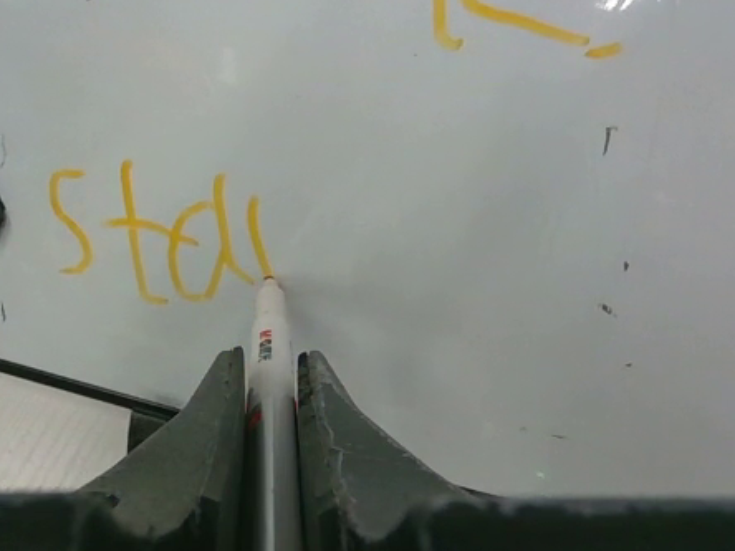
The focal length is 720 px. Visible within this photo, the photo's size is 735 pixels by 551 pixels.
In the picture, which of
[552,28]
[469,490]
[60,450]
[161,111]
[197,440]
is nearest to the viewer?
[197,440]

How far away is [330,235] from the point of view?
9.01 inches

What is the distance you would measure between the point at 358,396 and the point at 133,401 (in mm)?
88

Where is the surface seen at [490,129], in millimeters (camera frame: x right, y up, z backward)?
(34, 41, -209)

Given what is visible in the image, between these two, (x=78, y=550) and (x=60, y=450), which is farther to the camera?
(x=60, y=450)

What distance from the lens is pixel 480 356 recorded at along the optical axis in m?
0.244

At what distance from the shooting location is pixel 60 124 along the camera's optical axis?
22.1 centimetres

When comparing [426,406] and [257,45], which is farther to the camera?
[426,406]

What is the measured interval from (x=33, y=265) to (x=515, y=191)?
0.168 m

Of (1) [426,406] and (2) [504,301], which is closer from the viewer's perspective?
(2) [504,301]

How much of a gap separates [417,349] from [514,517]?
21.1 cm

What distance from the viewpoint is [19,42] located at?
210 mm

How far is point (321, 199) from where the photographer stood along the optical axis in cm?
22.3

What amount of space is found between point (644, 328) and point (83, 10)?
0.196m

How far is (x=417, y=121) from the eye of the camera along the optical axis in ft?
0.687

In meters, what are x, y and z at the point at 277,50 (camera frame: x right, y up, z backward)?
(-0.026, 0.064, -0.203)

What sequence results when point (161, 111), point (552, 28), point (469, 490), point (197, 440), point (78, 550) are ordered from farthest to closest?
1. point (469, 490)
2. point (161, 111)
3. point (552, 28)
4. point (197, 440)
5. point (78, 550)

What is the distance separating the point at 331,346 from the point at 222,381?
12.9 cm

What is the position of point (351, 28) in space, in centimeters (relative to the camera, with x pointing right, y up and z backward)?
(-0.5, 6.8, -19.9)

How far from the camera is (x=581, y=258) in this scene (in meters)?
0.225

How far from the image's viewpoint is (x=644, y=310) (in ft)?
0.757

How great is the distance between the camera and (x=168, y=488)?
0.076 meters

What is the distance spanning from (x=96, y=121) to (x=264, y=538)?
0.170m
